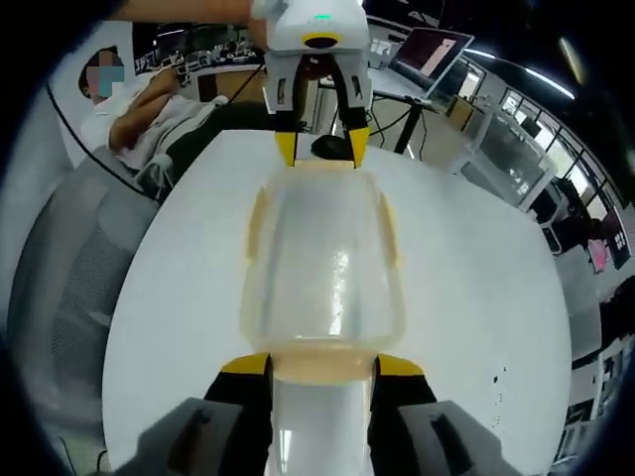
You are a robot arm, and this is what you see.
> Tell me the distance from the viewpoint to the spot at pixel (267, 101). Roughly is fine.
about 15cm
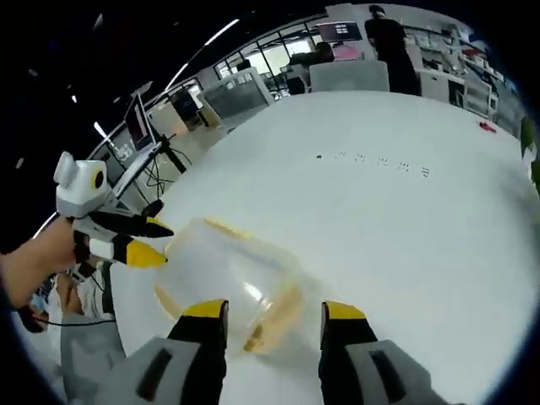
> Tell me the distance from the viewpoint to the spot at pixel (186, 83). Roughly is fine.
about 358cm
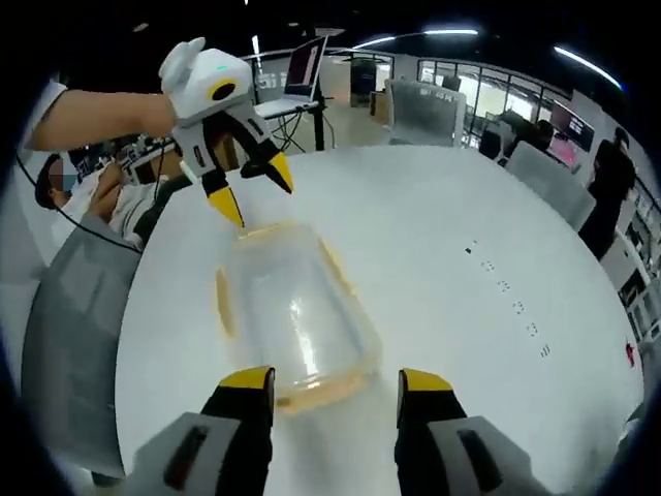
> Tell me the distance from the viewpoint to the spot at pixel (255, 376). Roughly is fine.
about 9cm
